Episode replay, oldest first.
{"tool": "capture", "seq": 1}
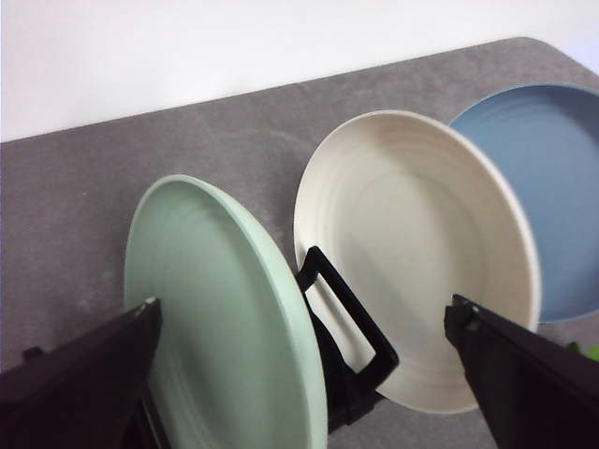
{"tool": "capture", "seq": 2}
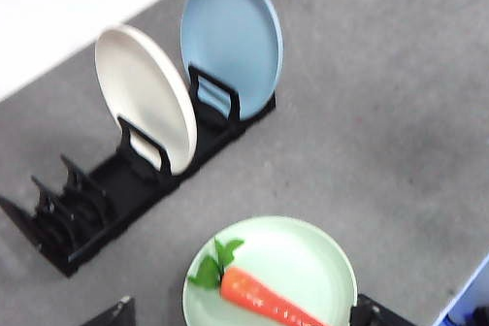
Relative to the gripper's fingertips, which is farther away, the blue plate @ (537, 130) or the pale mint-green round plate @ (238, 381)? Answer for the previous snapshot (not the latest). The blue plate
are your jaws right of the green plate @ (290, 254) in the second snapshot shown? No
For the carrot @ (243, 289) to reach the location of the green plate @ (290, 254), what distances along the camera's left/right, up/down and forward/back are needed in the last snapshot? 6.0 cm right, then 3.7 cm up, then 4.8 cm forward
